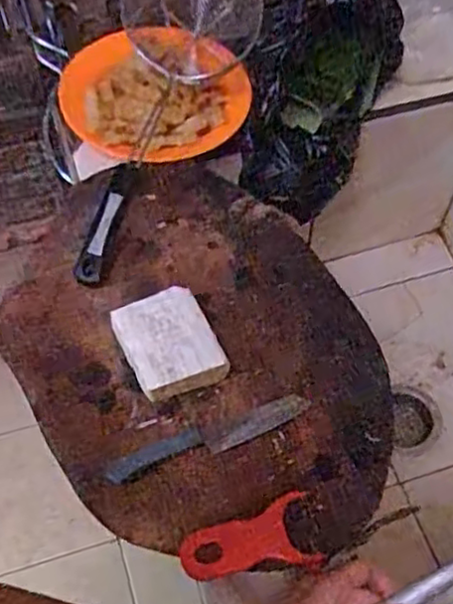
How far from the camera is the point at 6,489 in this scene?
4.703 feet

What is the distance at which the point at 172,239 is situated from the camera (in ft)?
2.294

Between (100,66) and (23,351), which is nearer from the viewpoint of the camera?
(23,351)

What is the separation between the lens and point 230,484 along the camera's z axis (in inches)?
21.87

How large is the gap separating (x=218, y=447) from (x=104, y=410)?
10.8cm

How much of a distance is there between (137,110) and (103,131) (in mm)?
44

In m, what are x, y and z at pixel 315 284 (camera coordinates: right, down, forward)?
(0.090, -0.016, 0.675)

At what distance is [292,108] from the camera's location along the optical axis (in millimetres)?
801

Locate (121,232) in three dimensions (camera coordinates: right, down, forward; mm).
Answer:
(-101, -66, 678)

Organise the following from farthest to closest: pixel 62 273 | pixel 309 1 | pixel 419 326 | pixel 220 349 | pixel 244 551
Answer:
pixel 419 326 → pixel 309 1 → pixel 62 273 → pixel 220 349 → pixel 244 551

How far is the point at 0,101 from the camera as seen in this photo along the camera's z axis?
139.4 centimetres

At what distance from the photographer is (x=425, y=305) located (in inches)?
40.16

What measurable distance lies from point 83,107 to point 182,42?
0.140 meters

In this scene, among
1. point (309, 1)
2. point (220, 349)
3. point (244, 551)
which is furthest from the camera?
point (309, 1)

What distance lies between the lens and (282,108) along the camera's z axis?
798mm

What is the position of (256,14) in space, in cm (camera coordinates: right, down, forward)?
(3.7, -32.5, 81.0)

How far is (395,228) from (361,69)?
0.317m

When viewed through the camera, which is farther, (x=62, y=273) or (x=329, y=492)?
(x=62, y=273)

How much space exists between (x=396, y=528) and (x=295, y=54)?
57.2cm

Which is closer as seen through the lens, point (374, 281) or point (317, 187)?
point (317, 187)

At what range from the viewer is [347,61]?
0.790 m

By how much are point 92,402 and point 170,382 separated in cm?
7.6

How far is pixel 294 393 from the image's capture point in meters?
0.602
